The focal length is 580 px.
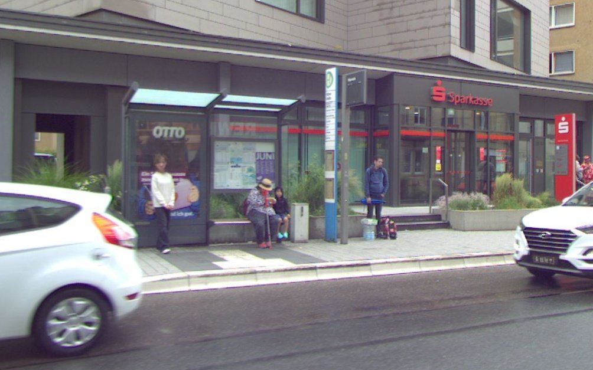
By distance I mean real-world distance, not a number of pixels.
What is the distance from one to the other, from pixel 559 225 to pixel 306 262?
3.83 meters

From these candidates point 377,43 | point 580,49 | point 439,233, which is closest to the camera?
point 439,233

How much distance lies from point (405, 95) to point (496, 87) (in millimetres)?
3815

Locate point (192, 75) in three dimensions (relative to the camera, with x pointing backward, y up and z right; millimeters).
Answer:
(-15547, 2805, -2736)

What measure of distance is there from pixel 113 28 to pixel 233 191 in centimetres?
473

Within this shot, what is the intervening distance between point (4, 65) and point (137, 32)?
295 centimetres

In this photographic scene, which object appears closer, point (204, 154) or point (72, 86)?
point (204, 154)

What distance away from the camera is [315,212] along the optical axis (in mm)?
12568

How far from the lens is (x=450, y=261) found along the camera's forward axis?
33.9 ft

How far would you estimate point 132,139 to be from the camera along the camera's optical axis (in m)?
10.5

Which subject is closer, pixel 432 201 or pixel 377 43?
pixel 432 201

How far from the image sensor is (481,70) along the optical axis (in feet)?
61.3

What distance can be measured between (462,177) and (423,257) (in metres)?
11.9

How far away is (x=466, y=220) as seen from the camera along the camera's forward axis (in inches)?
568

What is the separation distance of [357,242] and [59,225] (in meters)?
6.64

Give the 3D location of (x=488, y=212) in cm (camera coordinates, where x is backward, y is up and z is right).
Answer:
(-1479, -69, 498)

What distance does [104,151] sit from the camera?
14881 millimetres

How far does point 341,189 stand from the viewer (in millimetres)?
11659

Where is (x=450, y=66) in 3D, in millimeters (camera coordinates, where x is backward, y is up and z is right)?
(-18227, 3658, 4947)

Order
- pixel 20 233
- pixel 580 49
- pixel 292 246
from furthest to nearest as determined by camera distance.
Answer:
pixel 580 49, pixel 292 246, pixel 20 233

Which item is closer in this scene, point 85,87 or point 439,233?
point 439,233

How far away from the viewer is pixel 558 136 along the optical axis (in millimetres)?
16868

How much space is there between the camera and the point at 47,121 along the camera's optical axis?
21.7 meters
